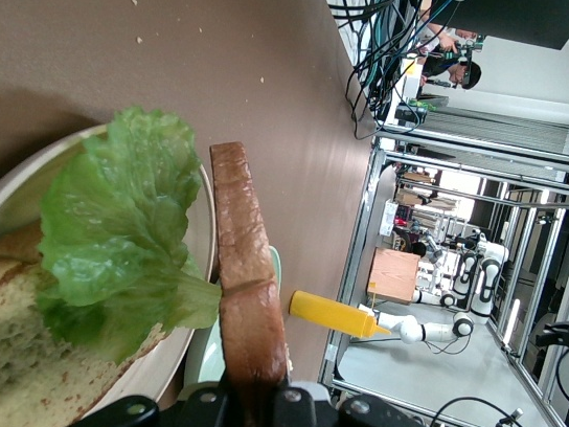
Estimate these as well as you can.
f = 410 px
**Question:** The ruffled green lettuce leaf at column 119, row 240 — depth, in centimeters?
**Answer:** Roughly 16.5 centimeters

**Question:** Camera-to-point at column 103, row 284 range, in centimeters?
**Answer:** Roughly 16.0 centimeters

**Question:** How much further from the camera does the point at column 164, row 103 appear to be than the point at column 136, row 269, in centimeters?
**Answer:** Roughly 8.4 centimeters

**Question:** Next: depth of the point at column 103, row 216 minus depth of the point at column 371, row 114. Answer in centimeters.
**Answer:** Roughly -102.7 centimeters

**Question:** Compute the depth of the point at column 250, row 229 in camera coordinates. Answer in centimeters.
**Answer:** Roughly 14.4 centimeters

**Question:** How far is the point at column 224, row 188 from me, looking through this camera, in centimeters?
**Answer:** Roughly 16.1 centimeters

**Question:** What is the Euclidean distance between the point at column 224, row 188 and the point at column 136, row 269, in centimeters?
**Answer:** Roughly 5.2 centimeters

